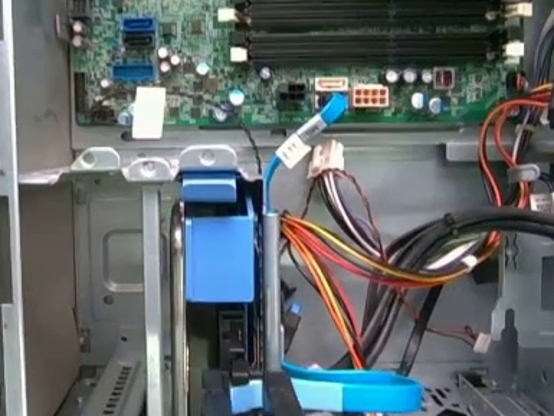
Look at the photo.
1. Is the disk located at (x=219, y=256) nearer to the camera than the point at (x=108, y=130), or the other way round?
The disk located at (x=219, y=256)
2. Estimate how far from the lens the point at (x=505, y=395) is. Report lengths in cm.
About 34.0 centimetres
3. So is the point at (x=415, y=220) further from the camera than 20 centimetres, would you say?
Yes
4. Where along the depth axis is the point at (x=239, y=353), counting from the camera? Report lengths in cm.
About 18.5 centimetres
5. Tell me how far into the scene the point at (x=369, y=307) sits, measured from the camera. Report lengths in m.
About 0.287 metres
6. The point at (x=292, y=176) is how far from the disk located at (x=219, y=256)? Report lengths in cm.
About 15.6 centimetres
